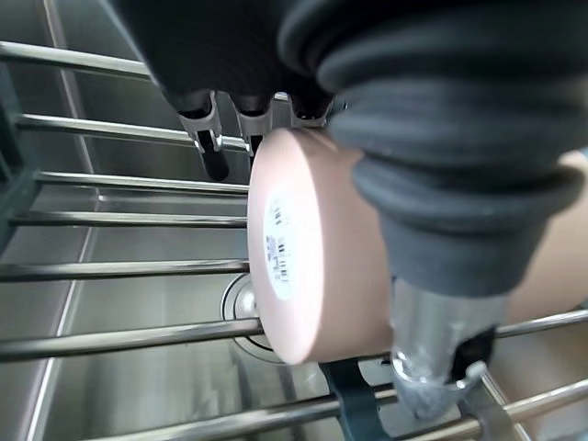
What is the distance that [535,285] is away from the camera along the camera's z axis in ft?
0.29

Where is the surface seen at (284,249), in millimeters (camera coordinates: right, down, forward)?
(-4, 4, 91)

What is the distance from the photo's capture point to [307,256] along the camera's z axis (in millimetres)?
75

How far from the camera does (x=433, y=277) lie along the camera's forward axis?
5.1 centimetres

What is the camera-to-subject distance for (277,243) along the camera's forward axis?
0.320ft

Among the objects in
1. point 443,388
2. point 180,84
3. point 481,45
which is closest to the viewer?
point 481,45

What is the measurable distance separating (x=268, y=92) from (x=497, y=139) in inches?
2.81

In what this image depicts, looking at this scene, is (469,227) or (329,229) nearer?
(469,227)

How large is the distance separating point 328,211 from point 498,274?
0.04 metres

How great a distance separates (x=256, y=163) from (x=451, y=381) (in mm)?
103

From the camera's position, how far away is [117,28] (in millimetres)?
244

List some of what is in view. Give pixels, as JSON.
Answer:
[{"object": "cup", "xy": [302, 265]}]

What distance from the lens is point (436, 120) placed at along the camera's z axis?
40 mm

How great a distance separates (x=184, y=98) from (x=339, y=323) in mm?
93

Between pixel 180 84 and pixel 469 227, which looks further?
pixel 180 84

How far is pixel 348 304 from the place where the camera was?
2.85 inches

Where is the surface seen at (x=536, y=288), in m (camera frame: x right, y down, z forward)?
(0.074, 0.016, 0.088)

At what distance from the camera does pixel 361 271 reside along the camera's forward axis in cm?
7.1
